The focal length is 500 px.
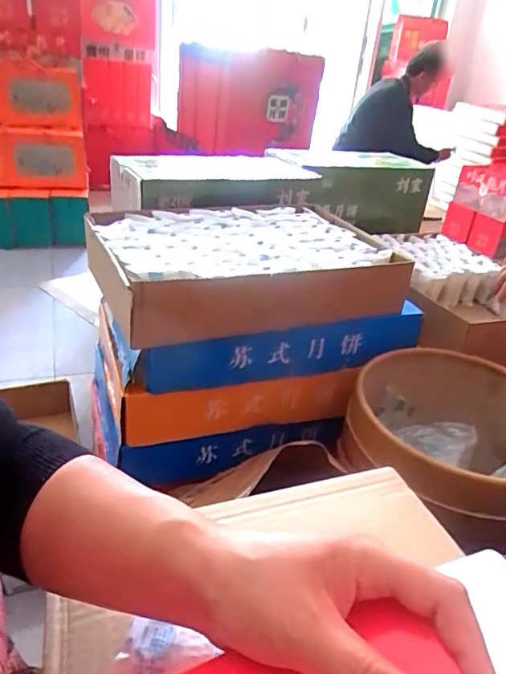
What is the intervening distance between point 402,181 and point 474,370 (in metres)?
0.732

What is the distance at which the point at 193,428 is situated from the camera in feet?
2.527

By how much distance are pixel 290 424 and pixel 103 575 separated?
0.586 meters

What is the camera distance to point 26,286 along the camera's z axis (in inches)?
74.97

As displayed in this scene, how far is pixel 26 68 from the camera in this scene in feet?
6.016

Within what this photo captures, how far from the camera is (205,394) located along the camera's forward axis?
0.741m

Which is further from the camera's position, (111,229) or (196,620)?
(111,229)

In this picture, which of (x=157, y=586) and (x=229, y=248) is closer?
(x=157, y=586)

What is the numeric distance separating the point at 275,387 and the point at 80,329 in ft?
3.476

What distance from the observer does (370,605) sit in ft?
0.717

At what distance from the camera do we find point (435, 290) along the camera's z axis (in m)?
1.115

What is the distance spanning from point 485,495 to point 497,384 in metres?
0.225

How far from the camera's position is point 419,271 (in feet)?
3.586

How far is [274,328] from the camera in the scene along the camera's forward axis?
2.368 feet

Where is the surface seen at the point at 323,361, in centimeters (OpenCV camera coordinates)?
(11.3, 3.9, 80.6)

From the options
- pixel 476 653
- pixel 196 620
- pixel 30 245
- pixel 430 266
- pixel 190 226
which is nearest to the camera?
pixel 476 653

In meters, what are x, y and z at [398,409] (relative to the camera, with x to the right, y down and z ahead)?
(0.243, 0.121, 0.836)

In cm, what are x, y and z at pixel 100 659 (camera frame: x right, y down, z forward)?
(-9.3, 19.7, 30.6)

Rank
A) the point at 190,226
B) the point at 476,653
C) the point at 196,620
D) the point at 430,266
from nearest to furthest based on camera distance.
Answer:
the point at 476,653 < the point at 196,620 < the point at 190,226 < the point at 430,266

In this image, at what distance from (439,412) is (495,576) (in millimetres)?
531

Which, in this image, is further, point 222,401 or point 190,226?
point 190,226

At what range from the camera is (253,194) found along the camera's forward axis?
41.12 inches

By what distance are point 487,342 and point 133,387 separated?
1.979 ft
